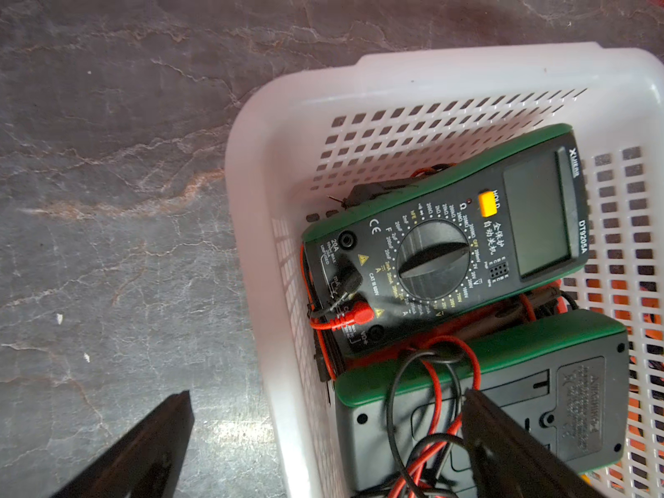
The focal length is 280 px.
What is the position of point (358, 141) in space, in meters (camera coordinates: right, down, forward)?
(0.014, -0.053, 0.147)

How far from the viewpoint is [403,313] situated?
161 millimetres

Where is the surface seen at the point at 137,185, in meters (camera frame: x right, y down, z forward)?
(-0.131, -0.040, 0.185)

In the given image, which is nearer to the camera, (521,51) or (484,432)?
(484,432)

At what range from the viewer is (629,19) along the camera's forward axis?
313mm

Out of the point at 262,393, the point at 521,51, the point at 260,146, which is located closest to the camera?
the point at 260,146

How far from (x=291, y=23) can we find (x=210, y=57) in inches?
2.63

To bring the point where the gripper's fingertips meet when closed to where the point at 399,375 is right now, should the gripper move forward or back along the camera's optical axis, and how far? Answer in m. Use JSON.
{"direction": "forward", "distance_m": 0.039}

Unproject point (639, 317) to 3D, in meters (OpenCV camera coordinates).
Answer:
(0.217, 0.045, 0.204)

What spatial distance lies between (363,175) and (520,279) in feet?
0.37

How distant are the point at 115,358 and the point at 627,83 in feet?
1.17

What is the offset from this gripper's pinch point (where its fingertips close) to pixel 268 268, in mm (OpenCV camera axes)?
(-23, -43, 14)

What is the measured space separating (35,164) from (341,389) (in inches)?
8.83

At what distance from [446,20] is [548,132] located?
6.15 inches

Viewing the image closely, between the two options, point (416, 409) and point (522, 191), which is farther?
point (522, 191)

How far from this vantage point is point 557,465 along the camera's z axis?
0.07 metres

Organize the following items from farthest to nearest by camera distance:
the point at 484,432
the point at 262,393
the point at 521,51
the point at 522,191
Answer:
the point at 262,393, the point at 522,191, the point at 521,51, the point at 484,432

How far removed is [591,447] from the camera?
168 mm

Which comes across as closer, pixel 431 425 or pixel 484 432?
pixel 484 432

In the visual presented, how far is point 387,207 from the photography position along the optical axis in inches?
5.93

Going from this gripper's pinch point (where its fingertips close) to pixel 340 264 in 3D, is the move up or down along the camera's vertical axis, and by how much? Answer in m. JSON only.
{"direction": "up", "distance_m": 0.042}

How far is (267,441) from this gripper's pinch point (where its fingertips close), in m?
0.15

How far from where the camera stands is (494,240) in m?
0.16

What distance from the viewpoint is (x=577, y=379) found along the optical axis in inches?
6.27

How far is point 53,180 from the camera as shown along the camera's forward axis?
0.17 metres

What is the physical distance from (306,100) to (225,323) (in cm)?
15.6

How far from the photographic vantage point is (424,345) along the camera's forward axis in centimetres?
15.4
